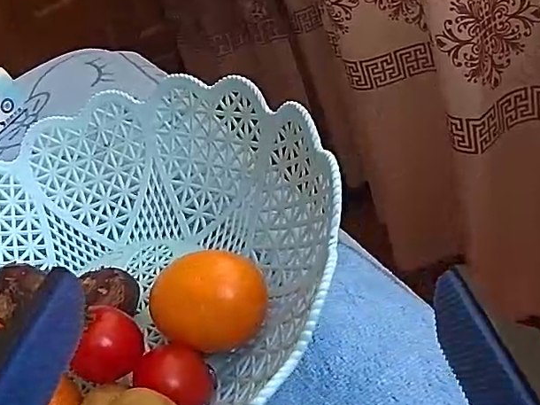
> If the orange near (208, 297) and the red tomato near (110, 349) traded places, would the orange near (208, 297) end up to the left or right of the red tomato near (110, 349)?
left
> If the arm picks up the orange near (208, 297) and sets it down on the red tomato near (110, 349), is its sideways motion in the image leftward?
yes
